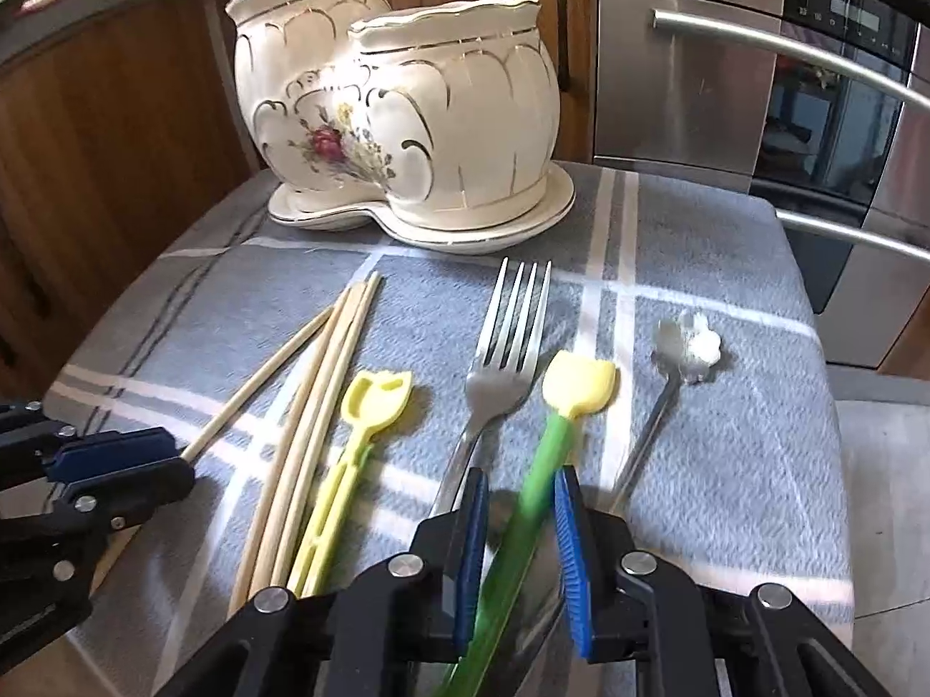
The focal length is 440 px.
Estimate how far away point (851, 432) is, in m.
0.685
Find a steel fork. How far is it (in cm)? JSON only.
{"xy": [501, 376], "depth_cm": 15.8}
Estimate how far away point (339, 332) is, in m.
0.178
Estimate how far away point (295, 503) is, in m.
0.127
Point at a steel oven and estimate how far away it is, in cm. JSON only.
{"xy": [747, 69], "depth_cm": 34.3}
